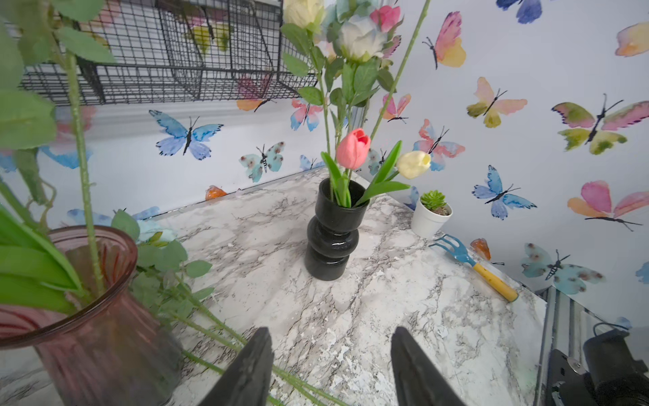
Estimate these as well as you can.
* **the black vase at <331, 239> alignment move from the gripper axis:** 0.008 metres to the right, then 0.147 metres down
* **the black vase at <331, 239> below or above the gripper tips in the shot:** above
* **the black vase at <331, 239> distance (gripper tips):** 0.317 metres
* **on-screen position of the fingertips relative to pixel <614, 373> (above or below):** above
